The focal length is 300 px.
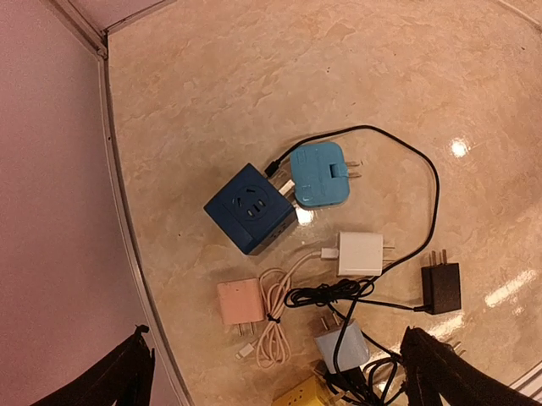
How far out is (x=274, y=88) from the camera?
34.2 centimetres

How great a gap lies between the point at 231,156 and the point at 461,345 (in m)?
0.34

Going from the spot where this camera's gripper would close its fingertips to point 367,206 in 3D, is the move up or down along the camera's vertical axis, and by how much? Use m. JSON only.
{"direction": "up", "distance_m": 0.047}

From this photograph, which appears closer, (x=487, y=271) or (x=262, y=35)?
(x=487, y=271)

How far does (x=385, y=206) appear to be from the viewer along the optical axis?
0.30 m

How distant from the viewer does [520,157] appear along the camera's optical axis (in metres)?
0.29

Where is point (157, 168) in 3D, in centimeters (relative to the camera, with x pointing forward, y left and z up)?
(34.1, 13.8, 4.2)

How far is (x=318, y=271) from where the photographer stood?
29.7 centimetres

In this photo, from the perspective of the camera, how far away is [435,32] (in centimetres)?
33.5

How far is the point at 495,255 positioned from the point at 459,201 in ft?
0.26

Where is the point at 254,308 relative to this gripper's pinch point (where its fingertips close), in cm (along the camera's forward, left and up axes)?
(17.7, 1.8, -4.8)

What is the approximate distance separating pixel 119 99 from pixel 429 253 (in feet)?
1.45

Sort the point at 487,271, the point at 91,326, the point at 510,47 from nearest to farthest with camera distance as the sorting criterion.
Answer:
the point at 91,326 → the point at 487,271 → the point at 510,47

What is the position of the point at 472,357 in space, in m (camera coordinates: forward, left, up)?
(0.254, -0.226, -0.174)

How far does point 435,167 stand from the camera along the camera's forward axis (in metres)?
0.30

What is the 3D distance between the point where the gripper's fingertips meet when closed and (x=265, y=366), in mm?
220

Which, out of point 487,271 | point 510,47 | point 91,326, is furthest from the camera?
point 510,47

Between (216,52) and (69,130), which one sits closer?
(69,130)

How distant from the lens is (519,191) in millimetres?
281

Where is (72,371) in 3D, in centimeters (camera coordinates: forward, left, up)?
(19.3, 17.5, -14.8)

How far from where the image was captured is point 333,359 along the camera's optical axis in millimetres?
235

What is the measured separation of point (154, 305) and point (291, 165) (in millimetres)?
221

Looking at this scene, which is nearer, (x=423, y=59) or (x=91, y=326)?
(x=91, y=326)

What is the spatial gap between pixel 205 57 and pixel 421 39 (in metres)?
0.30

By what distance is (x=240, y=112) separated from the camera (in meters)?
0.34

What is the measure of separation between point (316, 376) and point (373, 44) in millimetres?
403

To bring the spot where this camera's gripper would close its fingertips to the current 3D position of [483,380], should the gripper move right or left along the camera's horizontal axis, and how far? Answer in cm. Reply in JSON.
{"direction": "right", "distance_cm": 5.3}
